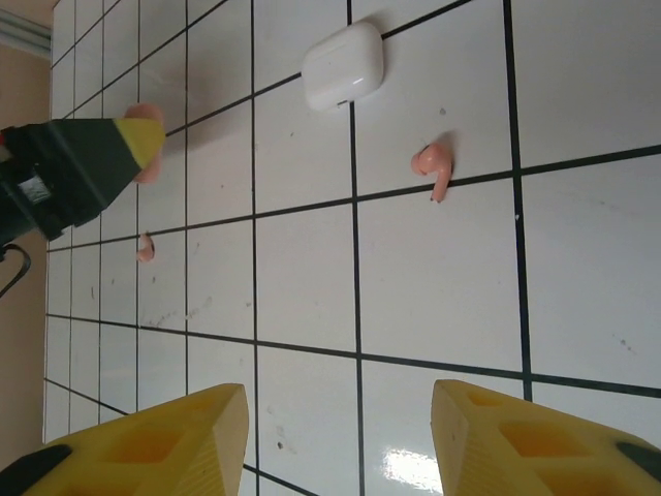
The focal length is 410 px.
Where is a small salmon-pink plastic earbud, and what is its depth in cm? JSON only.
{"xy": [435, 159], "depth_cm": 21.8}
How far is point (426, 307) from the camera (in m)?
0.231
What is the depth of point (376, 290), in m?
0.252
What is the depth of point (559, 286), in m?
0.188
